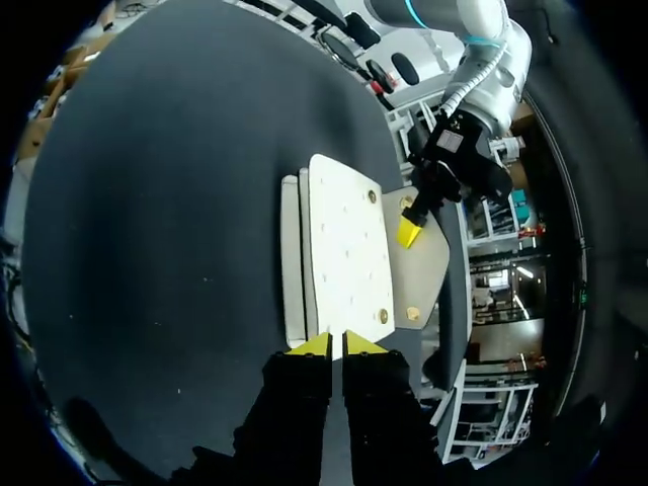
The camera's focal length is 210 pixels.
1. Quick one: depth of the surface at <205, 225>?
The distance from the camera to the surface at <205, 225> is 162 mm.
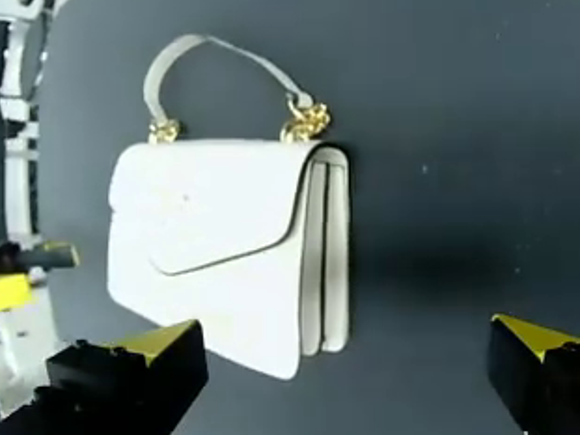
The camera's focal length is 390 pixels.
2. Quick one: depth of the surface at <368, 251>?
The distance from the camera to the surface at <368, 251> is 238 mm.
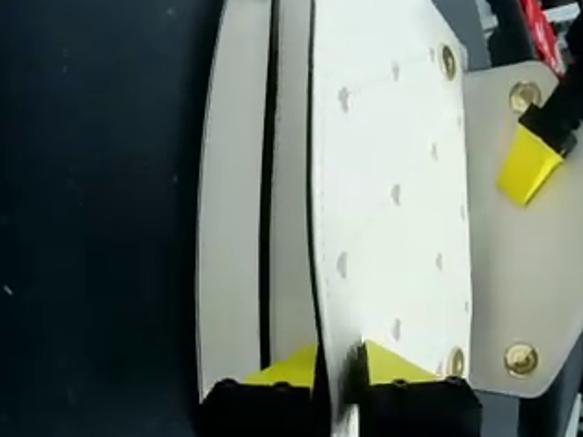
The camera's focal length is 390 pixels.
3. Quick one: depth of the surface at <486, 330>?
The distance from the camera to the surface at <486, 330> is 188 mm.
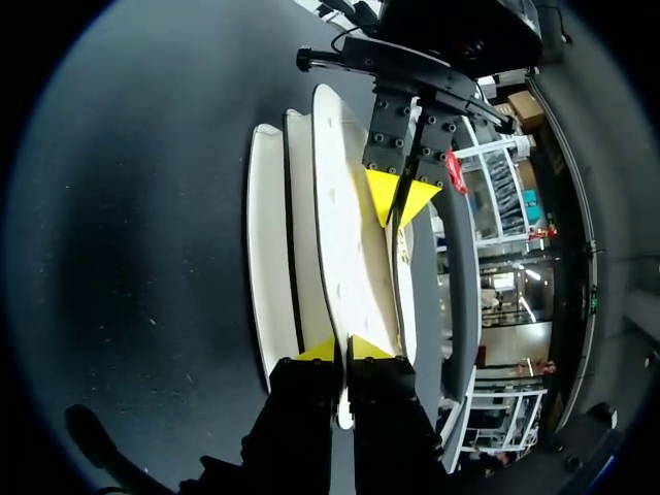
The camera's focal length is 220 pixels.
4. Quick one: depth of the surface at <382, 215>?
The distance from the camera to the surface at <382, 215> is 142 mm.
